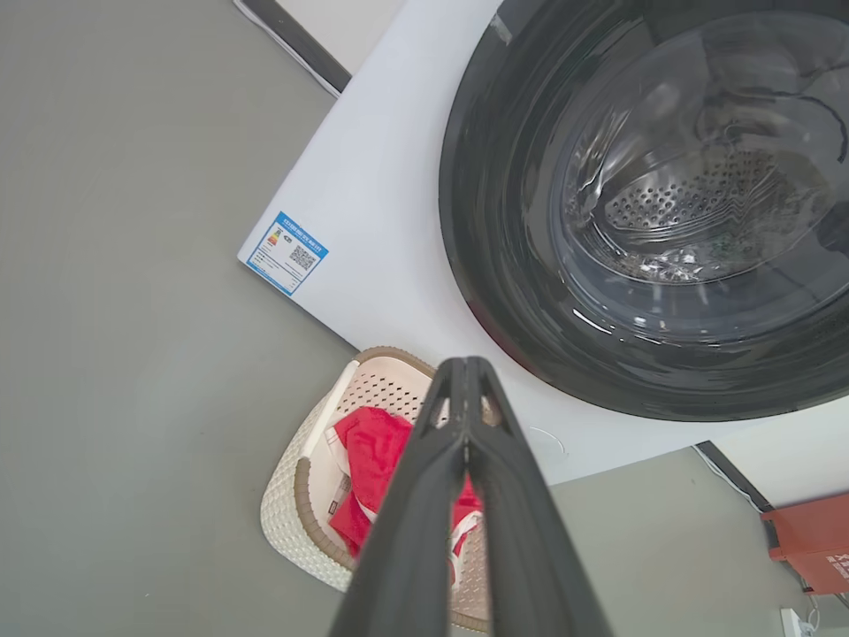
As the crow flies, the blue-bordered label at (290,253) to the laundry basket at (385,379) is 21 cm.
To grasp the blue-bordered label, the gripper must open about 7 cm.
